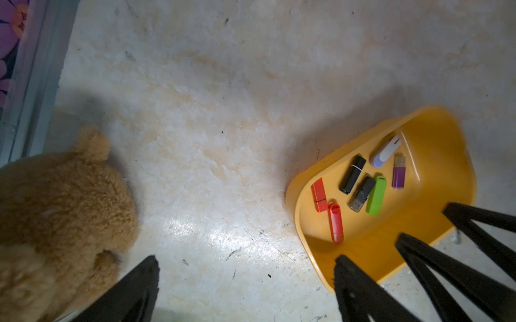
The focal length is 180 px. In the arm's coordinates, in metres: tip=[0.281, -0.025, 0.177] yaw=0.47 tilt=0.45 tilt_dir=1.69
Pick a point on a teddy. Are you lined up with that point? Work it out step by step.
Teddy: at (55, 200)
Going straight down, the gripper lands at: (232, 194)
Gap right in the image ≈ -0.152 m
Gap up in the image ≈ 0.018 m (as if seen from straight overhead; perspective puts the point's pixel below the landing spot)
Image right, in the arm's axes = (cos(yaw), sin(yaw)) = (cos(0.47), sin(0.47)) = (0.892, 0.453)
Image up, in the arm's axes = (-sin(yaw), cos(yaw)) = (-0.453, 0.892)
Move = gap right · image right + gap up · image up = -0.152 · (0.892, 0.453) + 0.018 · (-0.453, 0.892) = (-0.144, -0.053) m
Target = tip + move = (0.281, -0.025) + (-0.144, -0.053) = (0.137, -0.078) m
Length of the move = √((-0.144)² + (-0.053)²) = 0.153 m
Lined up (within 0.02 m)? 0.153 ≥ 0.02, so no
